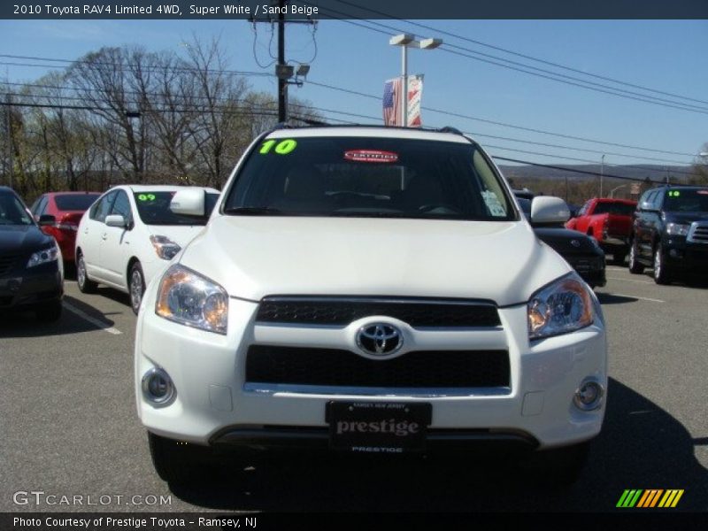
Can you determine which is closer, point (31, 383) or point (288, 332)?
point (288, 332)

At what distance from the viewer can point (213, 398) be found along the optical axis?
335 cm

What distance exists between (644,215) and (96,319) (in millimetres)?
11303

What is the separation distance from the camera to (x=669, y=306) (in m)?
11.6

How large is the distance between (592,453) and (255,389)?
7.30 ft

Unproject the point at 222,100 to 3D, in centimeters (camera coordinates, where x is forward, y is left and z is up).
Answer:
(5038, 782, 982)

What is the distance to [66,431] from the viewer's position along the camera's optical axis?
195 inches

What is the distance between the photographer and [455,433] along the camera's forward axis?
3324 mm

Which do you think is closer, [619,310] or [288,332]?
[288,332]

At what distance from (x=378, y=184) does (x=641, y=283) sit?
38.3 feet

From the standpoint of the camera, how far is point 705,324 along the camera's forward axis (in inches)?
389

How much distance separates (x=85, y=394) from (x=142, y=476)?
1.90m

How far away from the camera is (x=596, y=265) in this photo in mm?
11656

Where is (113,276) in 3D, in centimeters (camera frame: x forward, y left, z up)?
(1044, 296, -14)

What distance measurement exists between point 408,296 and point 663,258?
501 inches

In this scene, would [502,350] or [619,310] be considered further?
[619,310]

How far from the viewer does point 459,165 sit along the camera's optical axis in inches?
202

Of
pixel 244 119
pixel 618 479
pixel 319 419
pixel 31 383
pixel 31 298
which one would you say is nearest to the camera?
pixel 319 419

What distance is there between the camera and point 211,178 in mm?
49281

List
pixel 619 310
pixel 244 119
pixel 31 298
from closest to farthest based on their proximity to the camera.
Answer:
pixel 31 298, pixel 619 310, pixel 244 119

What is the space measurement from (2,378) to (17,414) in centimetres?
121

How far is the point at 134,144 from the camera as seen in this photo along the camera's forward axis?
206ft

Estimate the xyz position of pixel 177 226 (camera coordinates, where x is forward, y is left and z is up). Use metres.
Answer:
(9.89, 2.06, 0.46)
